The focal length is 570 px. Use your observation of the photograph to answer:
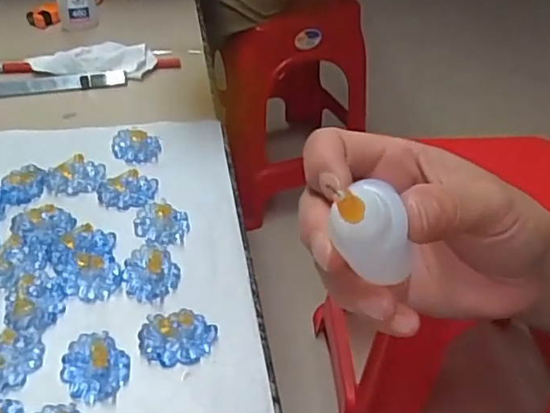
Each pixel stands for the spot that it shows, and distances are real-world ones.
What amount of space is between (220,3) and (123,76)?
652 millimetres

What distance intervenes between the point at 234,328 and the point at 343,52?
1.009m

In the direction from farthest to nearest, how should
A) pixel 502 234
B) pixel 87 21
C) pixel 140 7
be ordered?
pixel 140 7
pixel 87 21
pixel 502 234

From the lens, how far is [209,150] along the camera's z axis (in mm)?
415

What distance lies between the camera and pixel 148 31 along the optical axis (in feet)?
1.975

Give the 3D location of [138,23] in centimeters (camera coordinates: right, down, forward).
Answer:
(-14.3, -19.1, 60.7)

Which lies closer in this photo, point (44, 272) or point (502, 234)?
point (502, 234)

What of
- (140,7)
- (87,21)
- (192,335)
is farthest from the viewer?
(140,7)

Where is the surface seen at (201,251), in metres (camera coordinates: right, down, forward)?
(-0.044, 0.027, 0.341)

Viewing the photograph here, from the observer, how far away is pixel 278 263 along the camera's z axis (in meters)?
1.396

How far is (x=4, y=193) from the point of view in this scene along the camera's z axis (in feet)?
1.215

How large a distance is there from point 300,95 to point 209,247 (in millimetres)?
1333

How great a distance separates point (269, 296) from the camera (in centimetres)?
138.0

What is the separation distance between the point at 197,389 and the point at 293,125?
1.497 m

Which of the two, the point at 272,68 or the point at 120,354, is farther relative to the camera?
the point at 272,68

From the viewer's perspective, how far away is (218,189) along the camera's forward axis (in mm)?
384

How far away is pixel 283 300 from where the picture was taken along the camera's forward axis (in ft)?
4.545

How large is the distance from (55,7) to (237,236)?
34.6cm

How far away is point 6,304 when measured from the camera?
0.302m

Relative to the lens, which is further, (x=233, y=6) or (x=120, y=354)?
(x=233, y=6)

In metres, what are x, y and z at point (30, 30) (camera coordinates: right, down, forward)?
(-0.235, -0.169, 0.556)

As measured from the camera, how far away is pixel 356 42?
1206 mm

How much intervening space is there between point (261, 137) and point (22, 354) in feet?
4.008
